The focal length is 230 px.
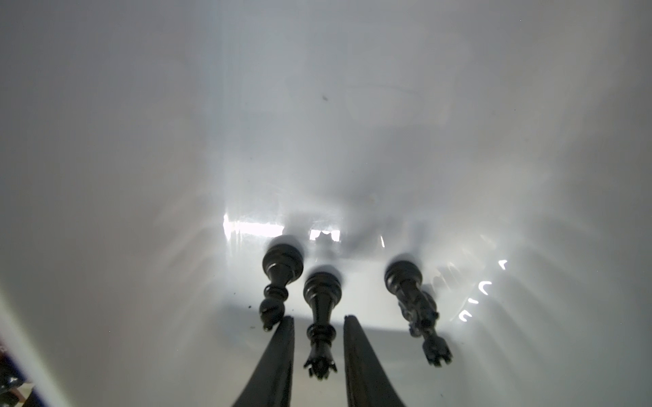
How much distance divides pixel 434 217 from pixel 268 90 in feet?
0.28

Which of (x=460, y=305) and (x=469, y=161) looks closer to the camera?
(x=469, y=161)

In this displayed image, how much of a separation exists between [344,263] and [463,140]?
72 mm

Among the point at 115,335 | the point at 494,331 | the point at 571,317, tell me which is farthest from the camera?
the point at 494,331

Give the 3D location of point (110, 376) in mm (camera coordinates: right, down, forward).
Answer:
(-58, 47, 64)

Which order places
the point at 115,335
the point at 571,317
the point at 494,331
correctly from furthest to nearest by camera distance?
the point at 494,331
the point at 571,317
the point at 115,335

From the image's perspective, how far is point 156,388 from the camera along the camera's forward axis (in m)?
0.09

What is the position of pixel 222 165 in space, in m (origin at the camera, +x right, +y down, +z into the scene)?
(-0.041, -0.013, 0.097)

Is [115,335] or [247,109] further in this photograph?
[247,109]

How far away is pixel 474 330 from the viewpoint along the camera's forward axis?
0.12 meters

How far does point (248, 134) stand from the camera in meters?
0.09

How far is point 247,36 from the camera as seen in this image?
0.08 meters

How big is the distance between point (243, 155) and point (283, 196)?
0.90 inches

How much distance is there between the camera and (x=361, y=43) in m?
0.08

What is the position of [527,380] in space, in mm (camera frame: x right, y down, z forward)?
(89, 73, 97)

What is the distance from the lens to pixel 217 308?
134 mm

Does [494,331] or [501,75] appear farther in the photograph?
[494,331]

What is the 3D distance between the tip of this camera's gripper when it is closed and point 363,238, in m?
0.04

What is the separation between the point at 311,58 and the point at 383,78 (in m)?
0.03

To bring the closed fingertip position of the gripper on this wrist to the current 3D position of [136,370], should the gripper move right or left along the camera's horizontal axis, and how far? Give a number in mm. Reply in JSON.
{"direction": "left", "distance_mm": 58}

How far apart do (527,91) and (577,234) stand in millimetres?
54

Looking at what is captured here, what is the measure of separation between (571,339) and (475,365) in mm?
53

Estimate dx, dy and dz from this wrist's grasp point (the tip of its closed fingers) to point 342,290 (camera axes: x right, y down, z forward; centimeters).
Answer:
(1.4, -0.3, 3.0)

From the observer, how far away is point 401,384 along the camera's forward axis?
145 millimetres

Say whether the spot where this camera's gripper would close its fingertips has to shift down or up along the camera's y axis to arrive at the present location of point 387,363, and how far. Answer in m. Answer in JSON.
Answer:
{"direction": "down", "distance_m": 0.053}

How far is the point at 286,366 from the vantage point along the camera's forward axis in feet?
0.24

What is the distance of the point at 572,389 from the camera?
82 mm
